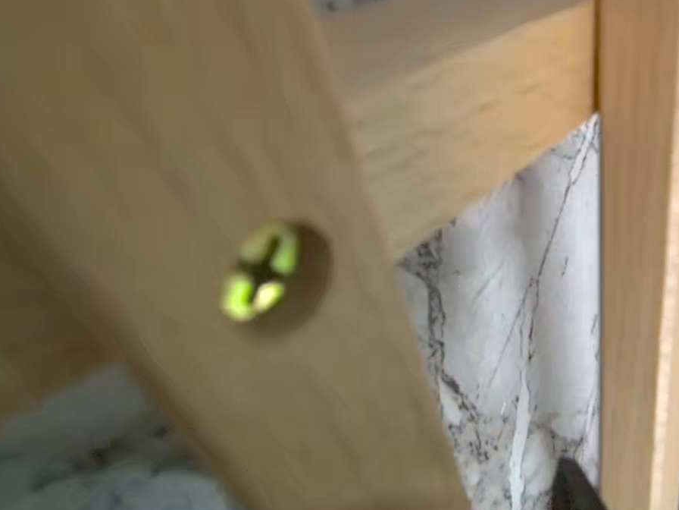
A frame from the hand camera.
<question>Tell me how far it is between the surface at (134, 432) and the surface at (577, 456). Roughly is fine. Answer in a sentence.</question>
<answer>In the real scene, the surface at (134, 432) and the surface at (577, 456) are separated by 153 millimeters, point to point.</answer>
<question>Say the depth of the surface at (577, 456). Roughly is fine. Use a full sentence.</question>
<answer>The distance between the camera and the surface at (577, 456) comes out to 172 millimeters.</answer>
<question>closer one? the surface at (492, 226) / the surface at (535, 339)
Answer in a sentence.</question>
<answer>For the surface at (492, 226) versus the surface at (535, 339), closer to the camera is the surface at (492, 226).</answer>
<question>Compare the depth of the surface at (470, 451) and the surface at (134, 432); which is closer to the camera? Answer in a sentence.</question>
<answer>Of the surface at (470, 451) and the surface at (134, 432), the lower depth value goes to the surface at (134, 432).</answer>
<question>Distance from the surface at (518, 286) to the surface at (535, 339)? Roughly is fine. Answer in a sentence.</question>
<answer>The actual distance between the surface at (535, 339) and the surface at (518, 286) is close to 20 millimeters.</answer>
